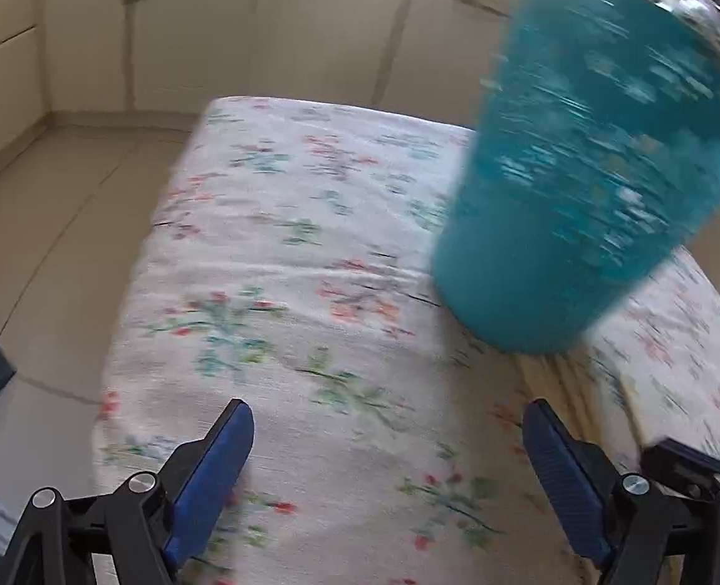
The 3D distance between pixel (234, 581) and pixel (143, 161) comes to 108.9 cm.
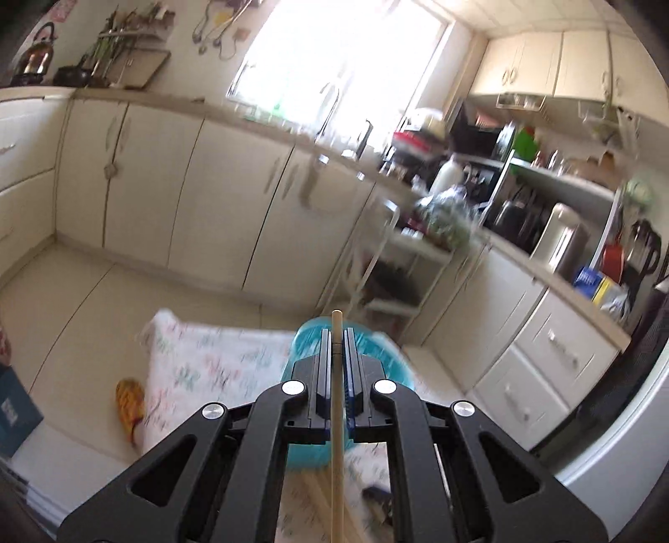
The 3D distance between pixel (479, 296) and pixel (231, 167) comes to 106.6 cm.
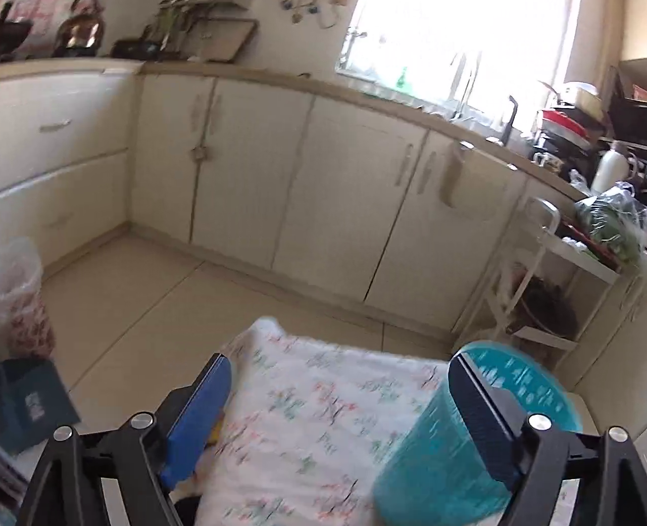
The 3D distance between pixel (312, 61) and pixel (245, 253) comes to 96.9 cm.
